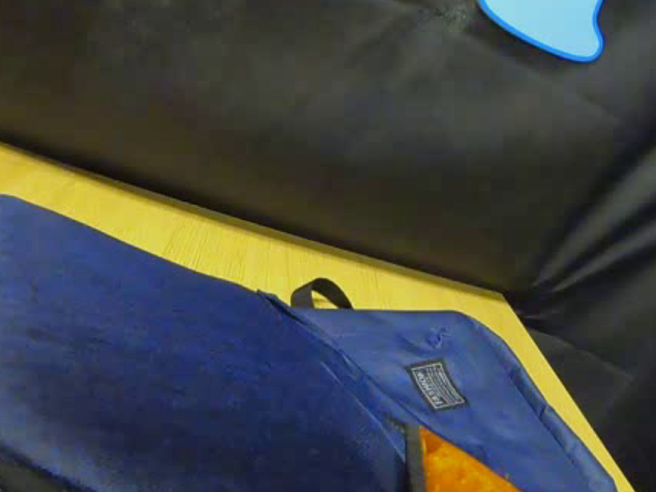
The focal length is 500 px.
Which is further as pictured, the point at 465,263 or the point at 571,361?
the point at 571,361

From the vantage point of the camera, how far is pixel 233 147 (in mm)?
496

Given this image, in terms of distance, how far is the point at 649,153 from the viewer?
1.731ft

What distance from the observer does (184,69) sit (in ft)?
1.45

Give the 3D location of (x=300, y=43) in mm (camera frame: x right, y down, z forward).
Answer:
(-32, -220, 435)

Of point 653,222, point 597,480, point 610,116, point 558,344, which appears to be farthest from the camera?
point 558,344

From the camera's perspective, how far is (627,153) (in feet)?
1.73

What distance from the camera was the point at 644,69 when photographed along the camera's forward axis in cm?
46.2

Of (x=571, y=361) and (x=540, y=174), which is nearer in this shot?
(x=540, y=174)

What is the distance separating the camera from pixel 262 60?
0.44m

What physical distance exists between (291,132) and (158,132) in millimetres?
142

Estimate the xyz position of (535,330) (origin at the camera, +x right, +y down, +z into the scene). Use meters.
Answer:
(0.320, 0.154, 0.702)

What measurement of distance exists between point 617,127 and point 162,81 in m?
0.52

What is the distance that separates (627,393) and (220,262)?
742mm

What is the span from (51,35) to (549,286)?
0.72m

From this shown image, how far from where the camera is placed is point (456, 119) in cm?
49.2

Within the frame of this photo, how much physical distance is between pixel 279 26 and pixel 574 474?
0.49 metres

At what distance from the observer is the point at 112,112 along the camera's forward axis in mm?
462

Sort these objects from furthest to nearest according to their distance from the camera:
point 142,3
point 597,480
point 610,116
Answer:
point 610,116 > point 142,3 > point 597,480

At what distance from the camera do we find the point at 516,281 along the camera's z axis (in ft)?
2.10

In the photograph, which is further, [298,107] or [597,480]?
[298,107]

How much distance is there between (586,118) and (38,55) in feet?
2.04

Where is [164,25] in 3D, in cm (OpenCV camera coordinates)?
(-16.6, -23.8, 41.2)
